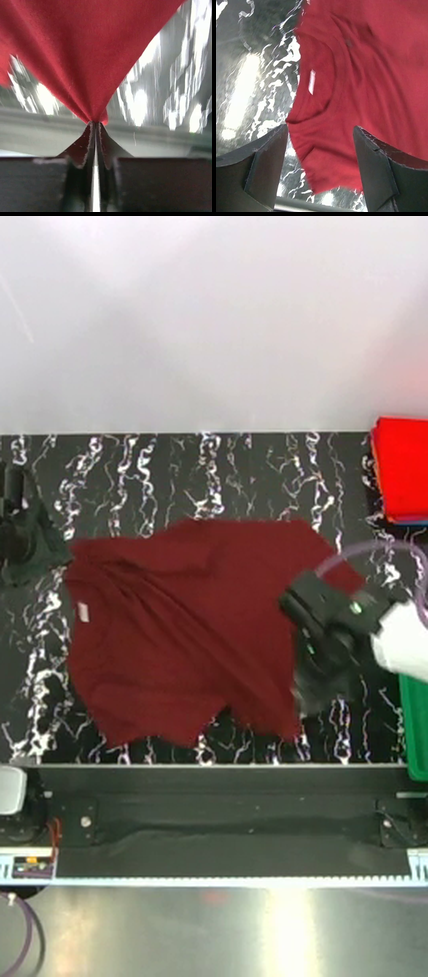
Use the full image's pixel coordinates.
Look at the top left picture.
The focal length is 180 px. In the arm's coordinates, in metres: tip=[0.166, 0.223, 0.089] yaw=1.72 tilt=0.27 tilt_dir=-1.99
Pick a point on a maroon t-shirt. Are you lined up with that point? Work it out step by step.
Maroon t-shirt: pixel (82, 45)
Where the gripper would land: (112, 73)
Offset right in the picture ≈ -0.034 m
Offset up in the picture ≈ 0.031 m
Picture right, in the arm's axes = (cos(yaw), sin(yaw)) = (cos(1.72), sin(1.72)) = (-0.149, 0.989)
Picture up, in the arm's axes = (-sin(yaw), cos(yaw)) = (-0.989, -0.149)
Move = offset right * picture right + offset up * picture up = -0.034 * (-0.149, 0.989) + 0.031 * (-0.989, -0.149) = (-0.026, -0.038) m
Goal = tip + move = (0.166, 0.223) + (-0.026, -0.038) = (0.140, 0.185) m
Distance to move = sqrt((-0.026)^2 + (-0.038)^2) = 0.046 m
Lined up (within 0.02 m)? 0.046 >= 0.02, so no
